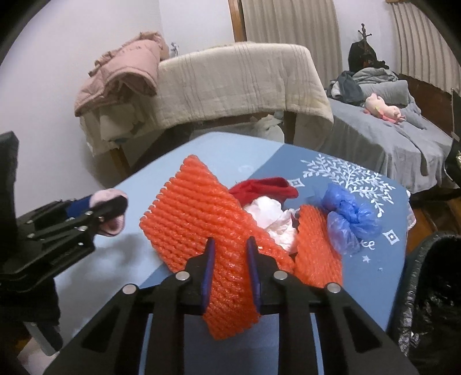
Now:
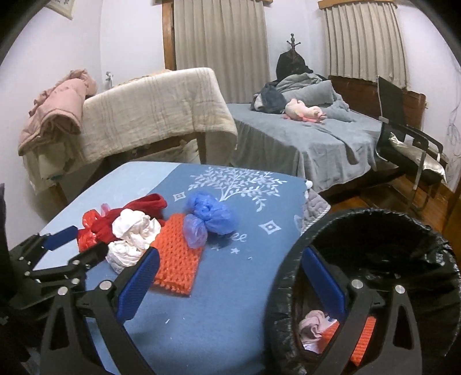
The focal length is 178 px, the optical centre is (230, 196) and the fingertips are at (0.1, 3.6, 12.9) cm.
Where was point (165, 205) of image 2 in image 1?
[297, 195]
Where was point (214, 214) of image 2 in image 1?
[365, 218]
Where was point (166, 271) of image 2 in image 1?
[322, 277]
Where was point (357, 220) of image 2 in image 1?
[447, 244]
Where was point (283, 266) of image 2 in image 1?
[403, 281]
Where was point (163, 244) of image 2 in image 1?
[310, 245]
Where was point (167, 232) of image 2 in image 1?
[308, 230]
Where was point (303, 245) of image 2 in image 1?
[419, 262]
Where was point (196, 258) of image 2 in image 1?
[341, 264]
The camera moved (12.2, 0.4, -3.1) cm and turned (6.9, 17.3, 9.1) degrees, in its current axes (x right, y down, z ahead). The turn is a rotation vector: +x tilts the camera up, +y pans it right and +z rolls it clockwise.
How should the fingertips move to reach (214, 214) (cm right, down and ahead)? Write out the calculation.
Match in image 1: (365, 218)
Lens distortion: too large to triangulate
Depth by eye ≈ 22.3 cm
Right of the camera = (x - centre x) * depth / focal length = (214 - 230) * 22.3 / 178 = -2.0 cm
Down from the camera = (y - centre y) * depth / focal length = (214 - 196) * 22.3 / 178 = 2.3 cm
From the fingertips = (right, down, depth) - fingertips = (-2.0, 2.3, 22.3) - (0.1, 3.6, 12.9) = (-2.1, -1.3, 9.4) cm
Between the fingers? no
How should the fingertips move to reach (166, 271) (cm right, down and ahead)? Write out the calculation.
Match in image 1: (322, 277)
Lens distortion: too large to triangulate
Depth by eye ≈ 17.5 cm
Right of the camera ≈ -7.1 cm
Down from the camera ≈ 8.2 cm
From the fingertips = (right, down, depth) - fingertips = (-7.1, 8.2, 17.5) - (0.1, 3.6, 12.9) = (-7.2, 4.6, 4.6) cm
Between the fingers? no
